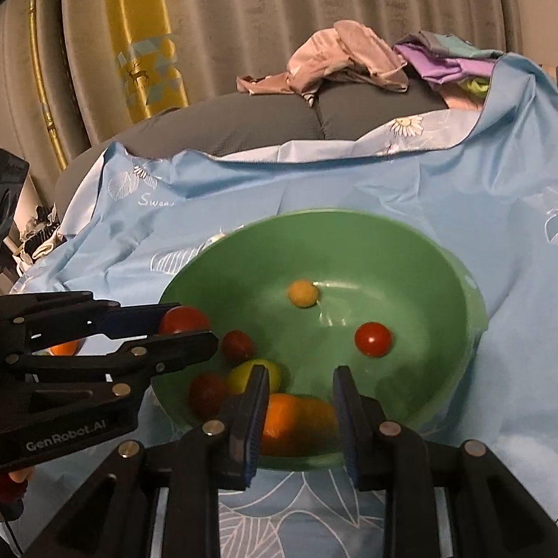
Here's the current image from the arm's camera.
**Question:** If something moved straight from the lens to each object at the same pace, which trip, to the small yellow fruit at column 302, row 294 or the orange fruit at column 300, row 425, would be slower?
**Answer:** the small yellow fruit

**Question:** If you slide a card upward over the picture from the bottom, which of the small yellow fruit at column 302, row 294 or the orange fruit at column 300, row 425 disappears later?
**Answer:** the small yellow fruit

